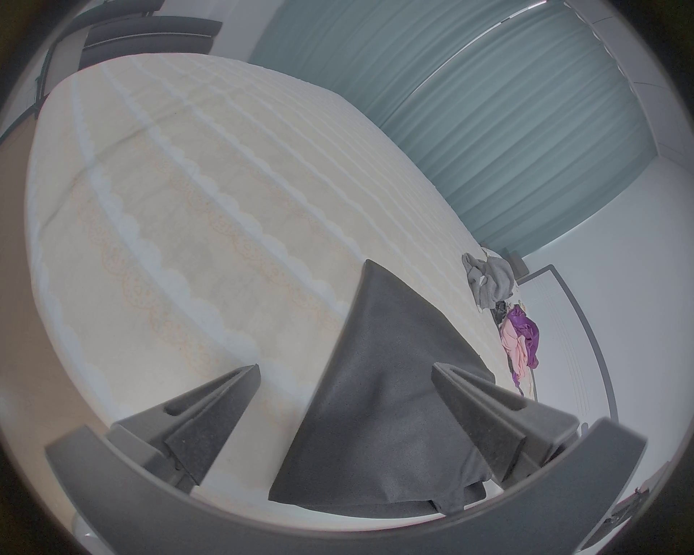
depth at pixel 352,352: 0.13 m.
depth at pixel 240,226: 0.13 m.
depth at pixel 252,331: 0.11 m.
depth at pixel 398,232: 0.31 m.
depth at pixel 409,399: 0.14 m.
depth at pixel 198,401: 0.05 m.
